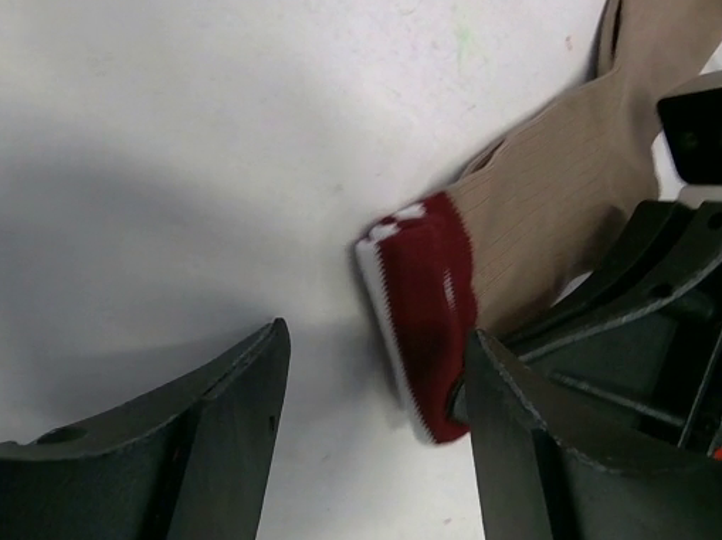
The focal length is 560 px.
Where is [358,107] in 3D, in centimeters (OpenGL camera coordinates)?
(-0.1, 4.5, -15.5)

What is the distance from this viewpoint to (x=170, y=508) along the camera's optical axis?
7.6 cm

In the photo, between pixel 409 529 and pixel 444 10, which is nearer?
pixel 444 10

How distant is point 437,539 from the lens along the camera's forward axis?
0.751 feet

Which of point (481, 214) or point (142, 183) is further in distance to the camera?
point (481, 214)

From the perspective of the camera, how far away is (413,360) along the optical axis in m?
0.171

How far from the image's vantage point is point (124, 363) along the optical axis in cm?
13.0

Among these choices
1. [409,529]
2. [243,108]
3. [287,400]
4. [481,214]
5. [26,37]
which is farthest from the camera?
[409,529]

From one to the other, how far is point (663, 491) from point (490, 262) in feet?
0.531

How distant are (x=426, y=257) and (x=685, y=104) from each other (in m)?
0.137

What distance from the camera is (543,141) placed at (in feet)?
0.678

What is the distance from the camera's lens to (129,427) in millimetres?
81

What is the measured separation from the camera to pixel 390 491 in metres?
0.202

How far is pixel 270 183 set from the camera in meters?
0.143

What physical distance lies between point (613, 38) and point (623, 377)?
0.468ft

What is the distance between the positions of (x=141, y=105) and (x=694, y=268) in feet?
0.550

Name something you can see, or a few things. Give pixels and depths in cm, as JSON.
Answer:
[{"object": "cuff", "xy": [426, 304], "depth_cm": 16.4}]

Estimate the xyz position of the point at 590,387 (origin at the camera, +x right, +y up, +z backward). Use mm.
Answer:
(75, -38, -176)
